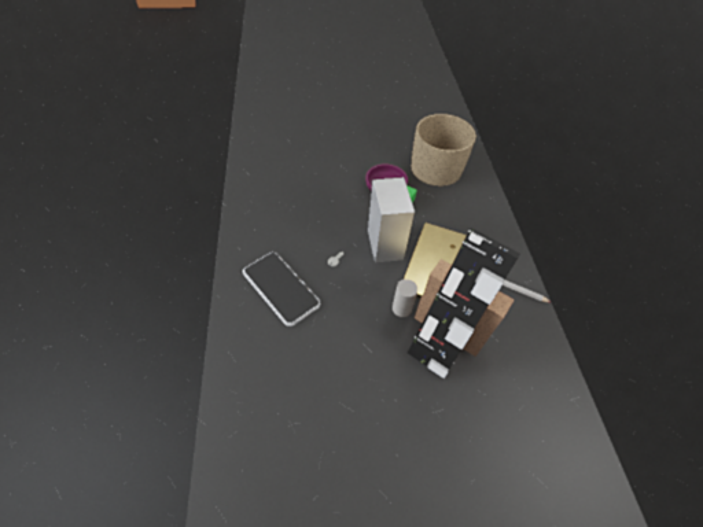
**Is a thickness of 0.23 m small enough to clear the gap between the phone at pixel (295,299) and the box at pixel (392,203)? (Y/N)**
N.

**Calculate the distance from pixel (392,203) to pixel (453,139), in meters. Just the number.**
0.35

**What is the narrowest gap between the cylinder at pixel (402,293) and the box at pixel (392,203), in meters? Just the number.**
0.09

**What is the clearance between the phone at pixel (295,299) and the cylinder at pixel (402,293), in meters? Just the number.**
0.13

